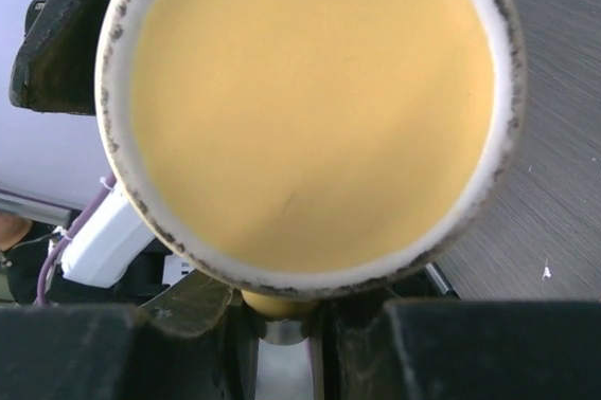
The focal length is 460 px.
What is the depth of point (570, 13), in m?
0.548
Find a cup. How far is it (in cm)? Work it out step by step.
Location: (297, 255)
Endpoints: (98, 105), (523, 105)
Size in the image = 523 - 98 = 425 px
True size ≈ 5.5 cm
Distance from the camera = focal length * true size / size in the image = 460 * 5.5 / 425 = 6.0 cm
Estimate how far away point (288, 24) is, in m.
0.057
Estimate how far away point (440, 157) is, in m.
0.061
